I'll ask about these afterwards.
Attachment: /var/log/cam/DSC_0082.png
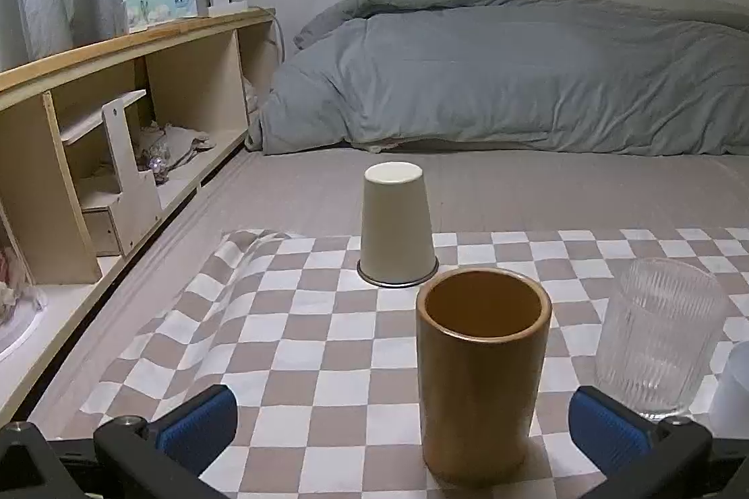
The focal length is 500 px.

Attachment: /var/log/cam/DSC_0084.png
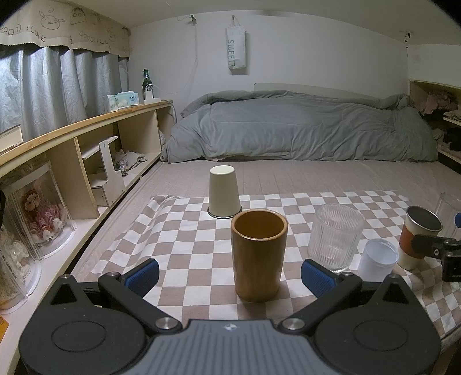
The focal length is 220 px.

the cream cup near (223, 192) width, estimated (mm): 68
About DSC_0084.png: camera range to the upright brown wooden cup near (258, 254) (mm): 247
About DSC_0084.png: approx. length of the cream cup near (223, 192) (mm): 121
